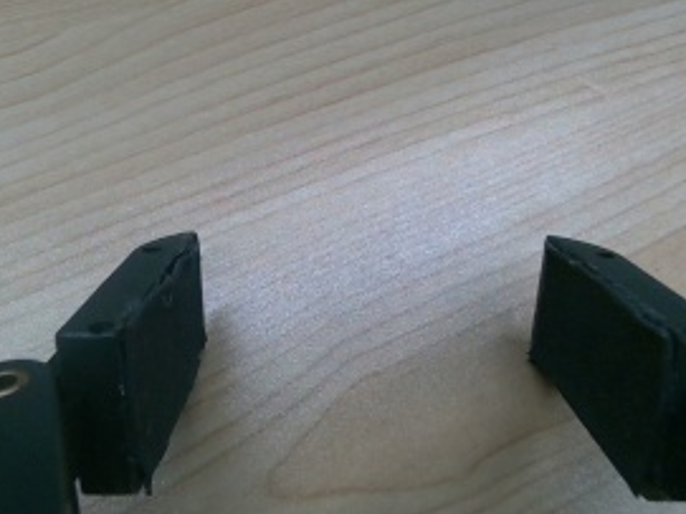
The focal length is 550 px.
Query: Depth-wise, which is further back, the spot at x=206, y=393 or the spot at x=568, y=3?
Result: spot at x=568, y=3
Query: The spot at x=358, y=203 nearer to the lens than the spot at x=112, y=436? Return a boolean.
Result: false
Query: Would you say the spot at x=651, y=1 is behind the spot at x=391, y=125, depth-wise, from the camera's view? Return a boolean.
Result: true
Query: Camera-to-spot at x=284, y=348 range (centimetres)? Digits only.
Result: 10.6
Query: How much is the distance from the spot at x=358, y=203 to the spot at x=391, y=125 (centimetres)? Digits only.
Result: 2.4
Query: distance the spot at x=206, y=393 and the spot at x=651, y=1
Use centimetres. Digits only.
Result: 16.2
